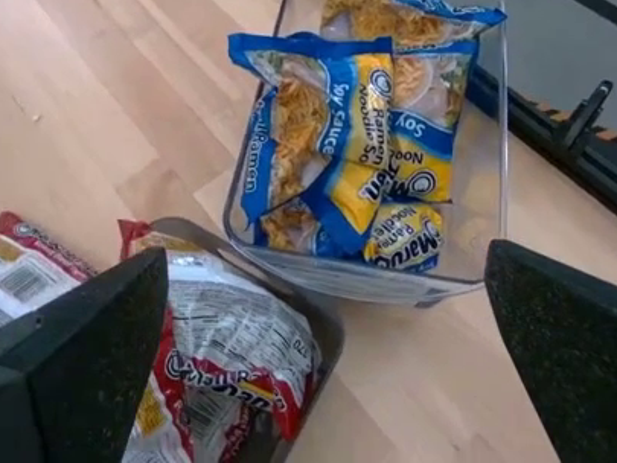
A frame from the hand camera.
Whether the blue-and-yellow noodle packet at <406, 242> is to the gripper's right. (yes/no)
Yes.
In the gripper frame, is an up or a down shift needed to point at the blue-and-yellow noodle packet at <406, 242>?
Down.
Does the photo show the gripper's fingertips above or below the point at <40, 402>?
Above.
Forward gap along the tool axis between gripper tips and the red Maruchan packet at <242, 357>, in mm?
About 112mm.
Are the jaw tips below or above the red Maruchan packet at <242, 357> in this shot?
Above.
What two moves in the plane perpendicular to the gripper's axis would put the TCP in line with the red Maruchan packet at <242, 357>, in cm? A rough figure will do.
3cm to the left, then 11cm down.
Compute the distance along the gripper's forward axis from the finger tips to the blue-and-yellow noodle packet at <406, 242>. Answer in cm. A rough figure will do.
About 19cm.
